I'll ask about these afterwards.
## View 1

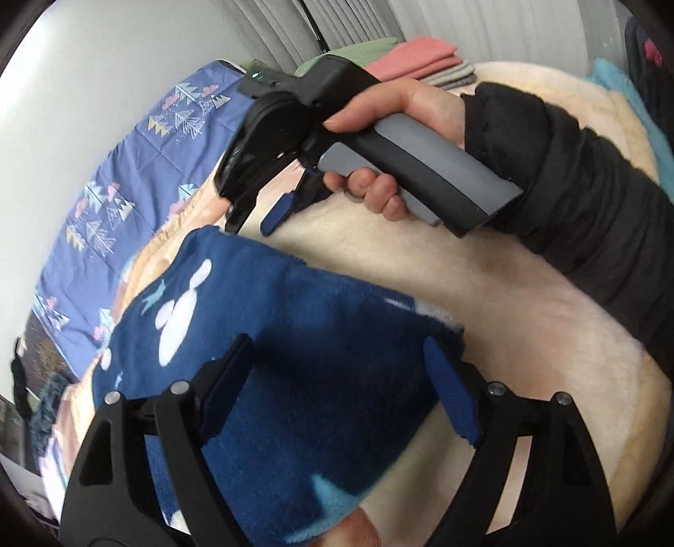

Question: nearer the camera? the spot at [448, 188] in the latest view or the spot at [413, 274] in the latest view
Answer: The spot at [448, 188] in the latest view

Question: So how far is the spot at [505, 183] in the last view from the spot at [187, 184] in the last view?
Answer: 1.036 m

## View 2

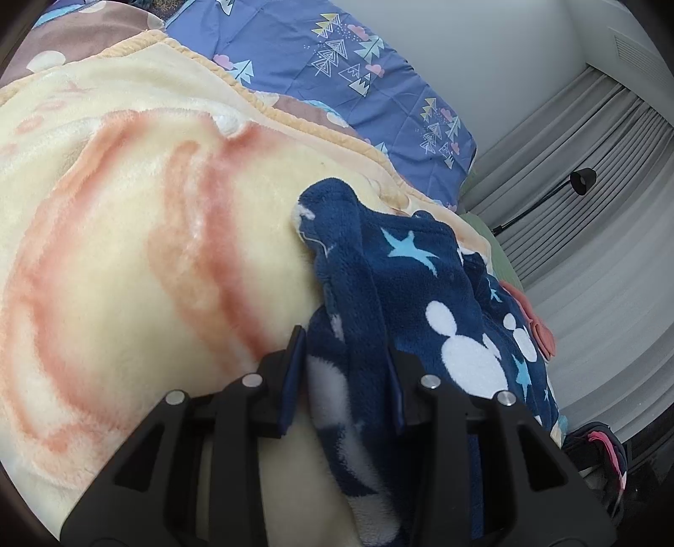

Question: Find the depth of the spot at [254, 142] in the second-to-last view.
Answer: 0.142 m

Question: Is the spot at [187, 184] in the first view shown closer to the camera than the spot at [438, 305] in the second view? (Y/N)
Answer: N

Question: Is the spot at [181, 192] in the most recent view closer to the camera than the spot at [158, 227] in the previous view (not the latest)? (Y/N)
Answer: Y

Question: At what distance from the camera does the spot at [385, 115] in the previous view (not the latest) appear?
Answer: 0.145 m

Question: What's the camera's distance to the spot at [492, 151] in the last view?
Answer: 1.400 m

